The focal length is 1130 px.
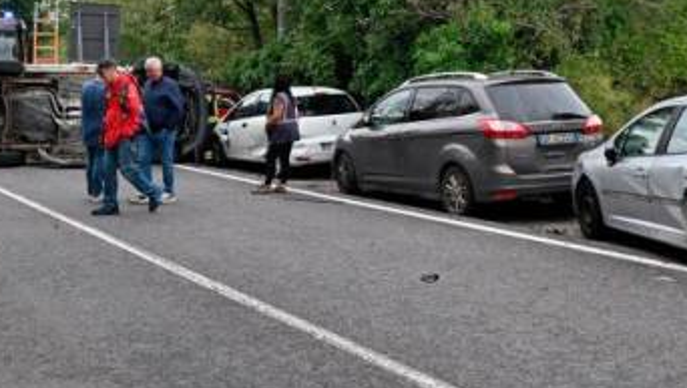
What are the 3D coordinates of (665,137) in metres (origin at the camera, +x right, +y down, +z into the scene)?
(2.69, -0.47, 9.47)

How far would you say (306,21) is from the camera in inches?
883

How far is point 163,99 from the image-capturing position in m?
13.9

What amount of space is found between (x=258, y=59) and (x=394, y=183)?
1070 cm

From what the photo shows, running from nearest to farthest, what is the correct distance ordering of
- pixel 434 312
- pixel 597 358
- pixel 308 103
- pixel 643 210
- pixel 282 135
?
pixel 597 358 < pixel 434 312 < pixel 643 210 < pixel 282 135 < pixel 308 103

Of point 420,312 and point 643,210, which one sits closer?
point 420,312

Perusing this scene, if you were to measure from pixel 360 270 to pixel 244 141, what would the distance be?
10449 millimetres

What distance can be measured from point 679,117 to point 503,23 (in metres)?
8.60

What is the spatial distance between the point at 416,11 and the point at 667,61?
619 centimetres

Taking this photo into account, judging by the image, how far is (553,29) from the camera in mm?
18355

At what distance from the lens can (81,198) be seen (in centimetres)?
1460

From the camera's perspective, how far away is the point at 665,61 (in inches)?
881

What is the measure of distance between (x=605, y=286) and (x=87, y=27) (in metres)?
23.1

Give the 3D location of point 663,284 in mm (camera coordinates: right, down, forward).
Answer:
(2340, 655, 8357)

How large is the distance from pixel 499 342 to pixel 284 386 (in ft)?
4.86

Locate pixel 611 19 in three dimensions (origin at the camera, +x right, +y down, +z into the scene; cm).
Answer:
(506, -331, 2126)

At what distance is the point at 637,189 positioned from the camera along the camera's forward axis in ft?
31.9

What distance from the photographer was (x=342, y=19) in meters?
21.1

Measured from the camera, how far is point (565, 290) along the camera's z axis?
26.8ft

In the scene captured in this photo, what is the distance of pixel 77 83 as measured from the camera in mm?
21045

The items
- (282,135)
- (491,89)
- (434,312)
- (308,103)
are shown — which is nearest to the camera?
(434,312)

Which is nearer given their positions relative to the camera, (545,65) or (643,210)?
(643,210)

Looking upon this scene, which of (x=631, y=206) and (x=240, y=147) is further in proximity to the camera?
(x=240, y=147)
